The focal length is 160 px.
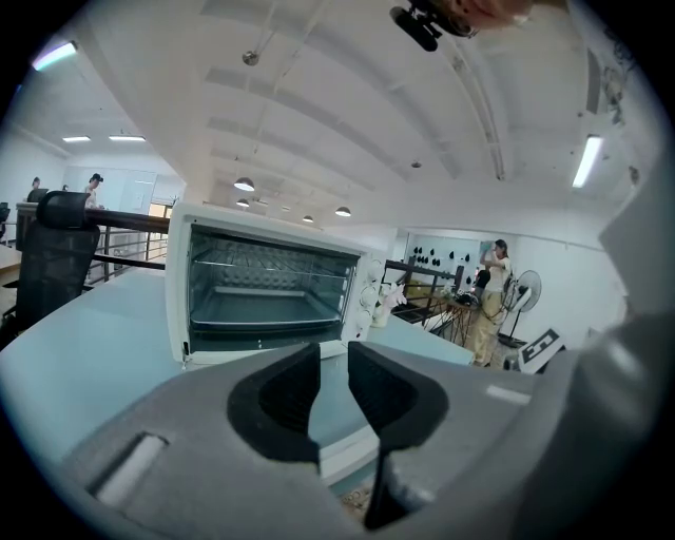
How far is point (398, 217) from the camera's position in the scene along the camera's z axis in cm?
445.5

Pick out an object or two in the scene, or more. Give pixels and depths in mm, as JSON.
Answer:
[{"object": "oven", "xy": [264, 290], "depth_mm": 457}]

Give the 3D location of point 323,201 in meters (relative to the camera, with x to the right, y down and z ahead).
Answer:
(-0.503, -2.492, 5.913)

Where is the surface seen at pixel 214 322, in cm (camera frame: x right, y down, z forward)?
(-21.5, 10.0, 23.2)

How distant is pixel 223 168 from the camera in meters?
3.66

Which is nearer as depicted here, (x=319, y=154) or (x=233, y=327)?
(x=233, y=327)

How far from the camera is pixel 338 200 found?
19.069 ft

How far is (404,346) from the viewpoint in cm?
44.9

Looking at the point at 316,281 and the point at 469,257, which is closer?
the point at 316,281

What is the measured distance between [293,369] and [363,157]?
4.36 metres

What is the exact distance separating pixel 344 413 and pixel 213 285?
42.0 cm

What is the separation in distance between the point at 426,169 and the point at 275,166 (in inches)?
159.77

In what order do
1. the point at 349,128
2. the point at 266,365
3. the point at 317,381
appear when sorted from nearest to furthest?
the point at 266,365 < the point at 317,381 < the point at 349,128

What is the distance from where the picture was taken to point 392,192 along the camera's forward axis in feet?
14.76

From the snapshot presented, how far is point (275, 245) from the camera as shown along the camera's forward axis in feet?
0.94

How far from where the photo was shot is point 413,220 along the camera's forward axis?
160.92 inches

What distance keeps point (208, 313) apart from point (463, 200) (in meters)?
4.57

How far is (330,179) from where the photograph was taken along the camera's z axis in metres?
4.59
